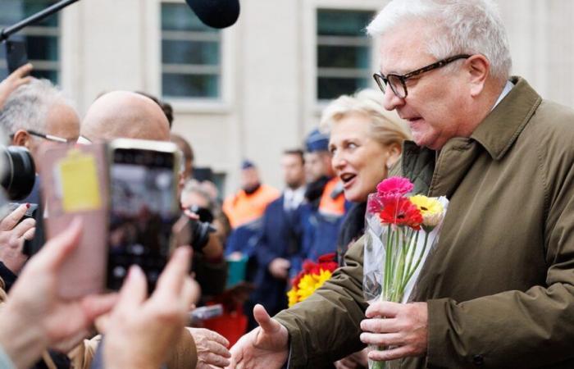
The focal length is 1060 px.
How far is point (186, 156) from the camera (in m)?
6.598
